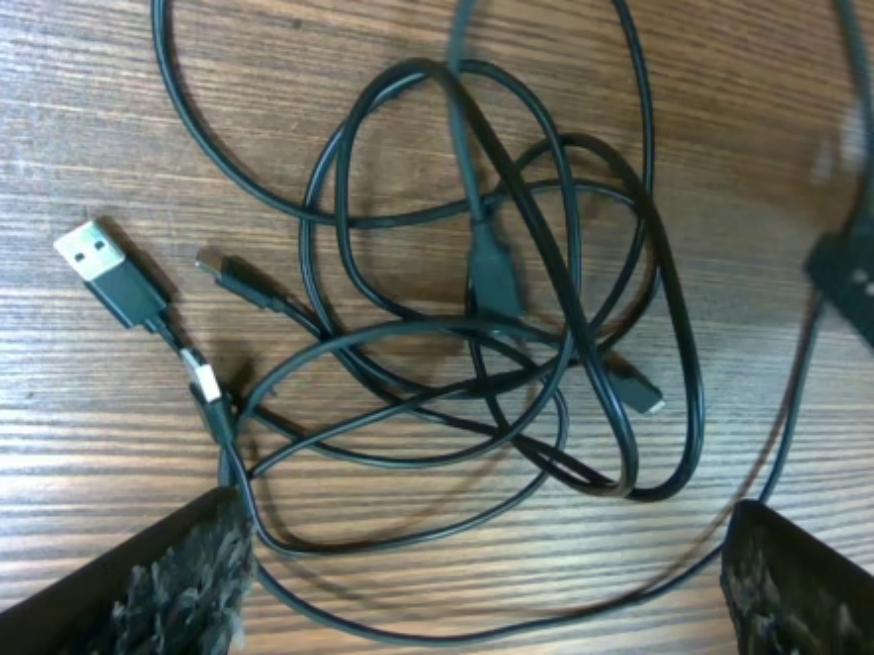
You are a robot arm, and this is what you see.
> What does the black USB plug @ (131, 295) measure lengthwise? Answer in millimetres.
36 mm.
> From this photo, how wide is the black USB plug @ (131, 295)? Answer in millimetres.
13 mm.
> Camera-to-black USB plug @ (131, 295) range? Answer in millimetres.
175 mm.
